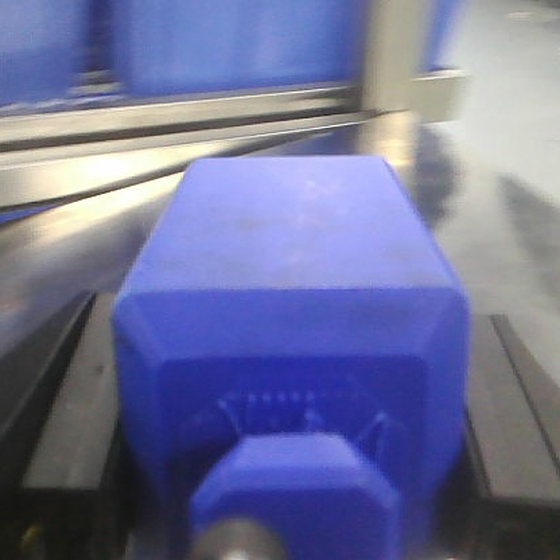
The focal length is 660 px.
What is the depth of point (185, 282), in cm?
8.3
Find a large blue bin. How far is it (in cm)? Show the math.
Position in the image: (291, 300)
Edge pixels: (117, 347), (465, 354)
Apparent size = √((465 - 117)² + (354 - 347)²) = 348 px
Real size ≈ 4.2 cm
Depth = focal length × real size / apparent size = 660 × 4.2 / 348 = 8.0 cm
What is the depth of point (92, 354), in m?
0.097
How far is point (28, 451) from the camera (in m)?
0.080
